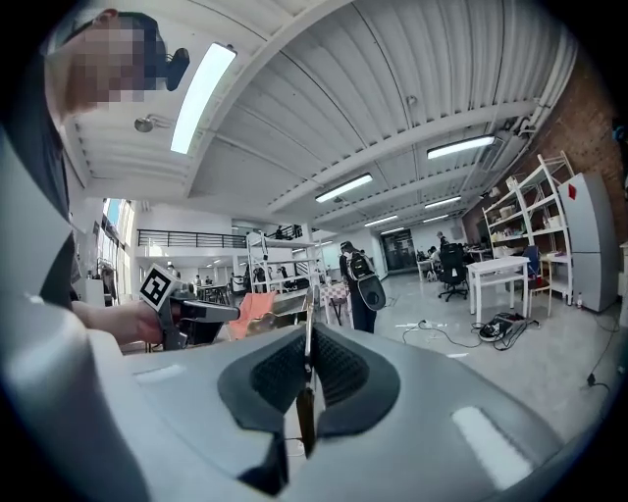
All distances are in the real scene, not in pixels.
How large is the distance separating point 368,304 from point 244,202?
3.208m

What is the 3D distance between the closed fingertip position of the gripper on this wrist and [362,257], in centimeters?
203.1

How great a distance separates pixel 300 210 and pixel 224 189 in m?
2.152

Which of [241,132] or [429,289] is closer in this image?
[241,132]

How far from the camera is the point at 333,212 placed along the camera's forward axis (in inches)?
180.99

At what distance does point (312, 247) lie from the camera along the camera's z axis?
447.5 centimetres

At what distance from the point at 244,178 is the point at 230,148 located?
29.67 inches

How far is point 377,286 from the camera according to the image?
6.206 feet

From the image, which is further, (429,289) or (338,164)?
(429,289)

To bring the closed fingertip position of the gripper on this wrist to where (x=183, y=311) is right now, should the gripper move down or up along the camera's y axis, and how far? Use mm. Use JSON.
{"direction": "down", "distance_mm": 51}

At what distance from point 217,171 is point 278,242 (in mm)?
1840

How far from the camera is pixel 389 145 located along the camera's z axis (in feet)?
5.911

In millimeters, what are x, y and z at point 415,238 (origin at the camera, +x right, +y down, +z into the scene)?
(3694, -498, 4770)

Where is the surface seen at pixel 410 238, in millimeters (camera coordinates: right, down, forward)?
(3527, -500, 4843)

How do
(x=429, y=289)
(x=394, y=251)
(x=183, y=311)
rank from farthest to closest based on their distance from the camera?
(x=394, y=251) → (x=429, y=289) → (x=183, y=311)

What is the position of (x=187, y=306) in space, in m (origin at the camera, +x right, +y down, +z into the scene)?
(-0.222, 0.095, 0.207)

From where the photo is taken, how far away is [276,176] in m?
2.525

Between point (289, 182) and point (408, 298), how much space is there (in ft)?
12.607

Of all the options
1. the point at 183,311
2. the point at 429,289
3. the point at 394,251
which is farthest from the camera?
the point at 394,251

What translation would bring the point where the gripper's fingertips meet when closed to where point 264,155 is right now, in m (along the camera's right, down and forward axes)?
(-0.698, -1.442, 1.737)

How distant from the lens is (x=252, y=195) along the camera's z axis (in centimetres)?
299.3

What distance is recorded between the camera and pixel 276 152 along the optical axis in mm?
1924

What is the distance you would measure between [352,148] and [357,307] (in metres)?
2.434

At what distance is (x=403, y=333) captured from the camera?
177.6cm

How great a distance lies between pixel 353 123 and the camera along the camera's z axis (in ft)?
5.069

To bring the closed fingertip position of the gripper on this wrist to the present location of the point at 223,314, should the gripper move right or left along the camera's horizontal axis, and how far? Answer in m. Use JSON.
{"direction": "left", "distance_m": 0.160}

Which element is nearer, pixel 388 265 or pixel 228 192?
pixel 228 192
